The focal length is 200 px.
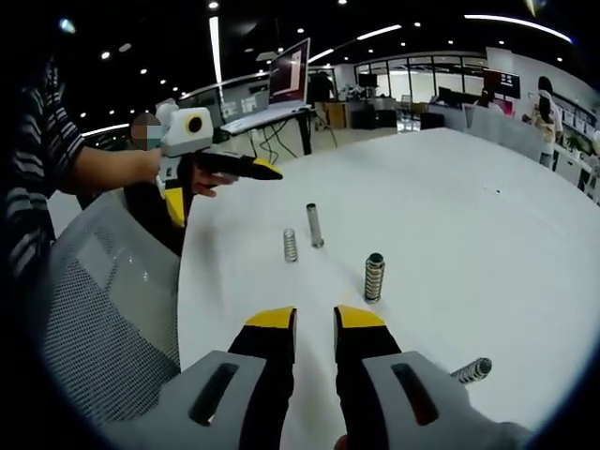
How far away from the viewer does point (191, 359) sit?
5.44 inches

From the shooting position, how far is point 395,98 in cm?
410.9

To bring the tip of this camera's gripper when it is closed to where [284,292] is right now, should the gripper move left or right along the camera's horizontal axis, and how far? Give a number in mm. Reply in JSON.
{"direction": "left", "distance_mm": 29}

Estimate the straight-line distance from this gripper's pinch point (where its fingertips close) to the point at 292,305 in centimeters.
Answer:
6.8

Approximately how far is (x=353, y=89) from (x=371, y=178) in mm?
4917

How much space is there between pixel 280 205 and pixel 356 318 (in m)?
0.29

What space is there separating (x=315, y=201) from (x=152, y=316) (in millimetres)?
318

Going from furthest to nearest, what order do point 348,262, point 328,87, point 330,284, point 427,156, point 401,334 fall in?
point 328,87
point 427,156
point 348,262
point 330,284
point 401,334

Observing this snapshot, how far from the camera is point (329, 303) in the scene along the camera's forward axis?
0.597 ft

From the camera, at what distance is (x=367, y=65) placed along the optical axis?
418.4 centimetres

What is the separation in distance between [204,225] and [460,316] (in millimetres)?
423

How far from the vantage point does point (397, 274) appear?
19.3 cm

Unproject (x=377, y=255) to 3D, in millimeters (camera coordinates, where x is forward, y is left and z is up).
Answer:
(147, -54, -25)

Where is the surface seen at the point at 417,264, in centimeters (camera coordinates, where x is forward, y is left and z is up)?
(19.5, -12.2, -4.7)

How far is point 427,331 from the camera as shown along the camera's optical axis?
131 millimetres

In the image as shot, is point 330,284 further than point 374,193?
No

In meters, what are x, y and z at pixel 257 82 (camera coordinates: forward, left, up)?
(3.926, 1.272, 3.520)

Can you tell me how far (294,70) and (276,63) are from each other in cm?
20.3

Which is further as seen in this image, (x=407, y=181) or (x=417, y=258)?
(x=407, y=181)

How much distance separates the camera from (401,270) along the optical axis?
0.20 meters

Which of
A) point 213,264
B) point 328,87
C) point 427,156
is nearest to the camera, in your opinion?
point 213,264

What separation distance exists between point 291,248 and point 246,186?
29.9cm

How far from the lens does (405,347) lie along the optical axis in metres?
0.13

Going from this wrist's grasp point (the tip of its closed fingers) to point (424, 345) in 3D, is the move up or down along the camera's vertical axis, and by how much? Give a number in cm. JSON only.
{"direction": "down", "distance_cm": 4.1}

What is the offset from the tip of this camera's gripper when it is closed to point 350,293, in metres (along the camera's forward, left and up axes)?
(0.061, -0.038, -0.009)

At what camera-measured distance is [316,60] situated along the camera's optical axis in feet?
13.53
